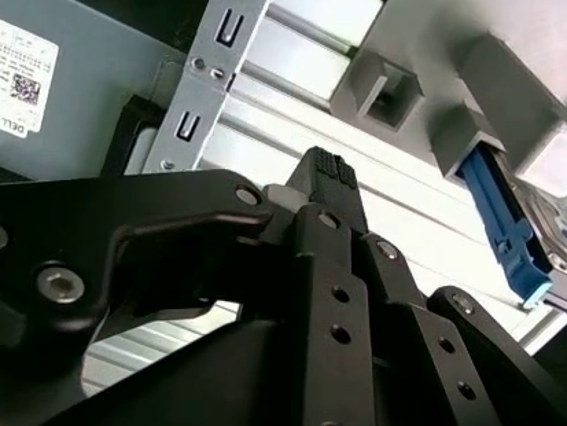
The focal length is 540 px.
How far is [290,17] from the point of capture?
336 millimetres

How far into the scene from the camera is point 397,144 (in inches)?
14.72

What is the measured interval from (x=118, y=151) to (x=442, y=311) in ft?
0.44

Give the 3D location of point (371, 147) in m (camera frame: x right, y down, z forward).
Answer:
(0.062, -0.046, 0.381)

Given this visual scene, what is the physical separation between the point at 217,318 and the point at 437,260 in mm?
192

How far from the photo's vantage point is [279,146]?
38.5 centimetres

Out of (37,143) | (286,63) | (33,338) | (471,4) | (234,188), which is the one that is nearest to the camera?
(33,338)

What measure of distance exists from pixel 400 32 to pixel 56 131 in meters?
0.21

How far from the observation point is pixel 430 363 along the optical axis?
0.09 m

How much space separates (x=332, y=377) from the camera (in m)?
0.07

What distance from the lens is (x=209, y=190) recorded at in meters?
0.11

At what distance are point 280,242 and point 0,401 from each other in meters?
0.06

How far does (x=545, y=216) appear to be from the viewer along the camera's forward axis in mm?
276

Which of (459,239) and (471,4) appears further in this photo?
(459,239)

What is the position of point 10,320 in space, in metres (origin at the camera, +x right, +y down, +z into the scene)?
(-0.033, 0.013, 0.066)

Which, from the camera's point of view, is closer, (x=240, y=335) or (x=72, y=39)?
(x=240, y=335)

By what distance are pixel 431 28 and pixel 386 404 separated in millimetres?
292

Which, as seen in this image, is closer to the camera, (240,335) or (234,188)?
(240,335)

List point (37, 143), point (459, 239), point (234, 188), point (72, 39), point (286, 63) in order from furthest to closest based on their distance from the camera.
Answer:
point (459, 239)
point (286, 63)
point (37, 143)
point (72, 39)
point (234, 188)

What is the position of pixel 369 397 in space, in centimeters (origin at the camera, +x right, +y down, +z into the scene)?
(1.2, 2.6, 7.4)

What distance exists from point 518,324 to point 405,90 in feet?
0.82

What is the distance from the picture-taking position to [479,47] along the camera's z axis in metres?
0.33

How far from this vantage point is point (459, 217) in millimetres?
408
